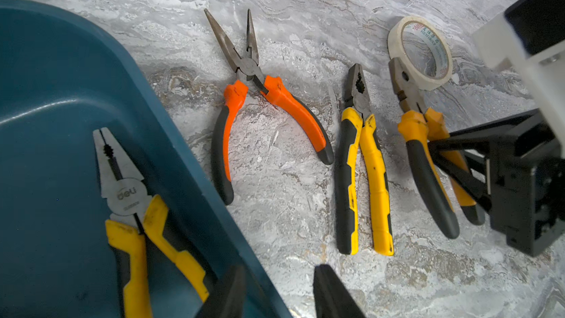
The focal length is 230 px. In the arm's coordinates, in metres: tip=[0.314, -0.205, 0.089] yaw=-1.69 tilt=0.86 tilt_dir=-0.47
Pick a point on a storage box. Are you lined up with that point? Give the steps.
Storage box: pixel (29, 65)
Spot straight below the gripper: (270, 275)
Offset right in the image: about -0.131 m
Offset up in the image: about 0.102 m
Image right, in the arm's axes = (cos(yaw), sin(yaw)) = (cos(-1.69), sin(-1.69)) = (-0.119, -0.993)
Image up, in the arm's axes = (-sin(yaw), cos(yaw)) = (0.993, -0.119)
Move = offset right * image right + offset up * image up = -0.131 * (-0.119, -0.993) + 0.102 * (0.993, -0.119) = (0.117, 0.118) m
New position = tip + move = (0.314, -0.205) + (0.117, 0.118) = (0.431, -0.087) m
Distance to move = sqrt(0.117^2 + 0.118^2) = 0.166 m
Lined up (within 0.02 m)? 0.166 >= 0.02, so no
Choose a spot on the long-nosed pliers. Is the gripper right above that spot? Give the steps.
Long-nosed pliers: pixel (250, 65)
Spot straight below the gripper: (270, 275)
Offset right in the image: about -0.002 m
Offset up in the image: about 0.143 m
Image right, in the arm's axes = (cos(yaw), sin(yaw)) = (cos(-1.69), sin(-1.69)) = (-0.119, -0.993)
Image up, in the arm's axes = (-sin(yaw), cos(yaw)) = (0.993, -0.119)
Move = offset right * image right + offset up * image up = -0.002 * (-0.119, -0.993) + 0.143 * (0.993, -0.119) = (0.142, -0.015) m
New position = tip + move = (0.314, -0.205) + (0.142, -0.015) = (0.456, -0.220) m
Distance to move = sqrt(0.142^2 + (-0.015)^2) = 0.143 m
Lined up (within 0.02 m)? 0.143 >= 0.02, so no
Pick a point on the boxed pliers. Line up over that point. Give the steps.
Boxed pliers: pixel (125, 188)
Spot straight below the gripper: (270, 275)
Offset right in the image: about -0.076 m
Offset up in the image: about 0.042 m
Image right, in the arm's axes = (cos(yaw), sin(yaw)) = (cos(-1.69), sin(-1.69)) = (-0.119, -0.993)
Image up, in the arm's axes = (-sin(yaw), cos(yaw)) = (0.993, -0.119)
Move = offset right * image right + offset up * image up = -0.076 * (-0.119, -0.993) + 0.042 * (0.993, -0.119) = (0.051, 0.070) m
New position = tip + move = (0.314, -0.205) + (0.051, 0.070) = (0.365, -0.135) m
Distance to move = sqrt(0.051^2 + 0.070^2) = 0.087 m
Lined up to begin with (within 0.02 m)? 0.087 >= 0.02, so no
